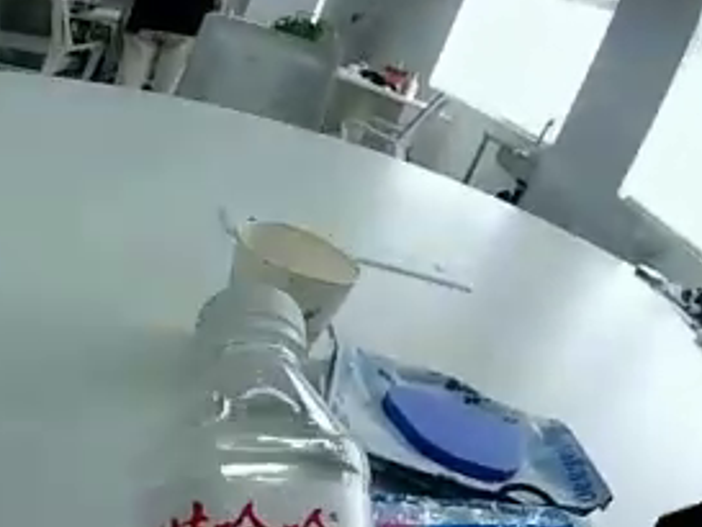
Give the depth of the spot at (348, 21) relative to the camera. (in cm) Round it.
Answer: 577 cm
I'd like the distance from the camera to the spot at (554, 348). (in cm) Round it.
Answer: 60 cm
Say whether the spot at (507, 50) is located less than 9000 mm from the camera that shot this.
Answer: yes
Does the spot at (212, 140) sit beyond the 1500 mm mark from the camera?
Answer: no
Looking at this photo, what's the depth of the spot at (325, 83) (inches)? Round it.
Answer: 67 in
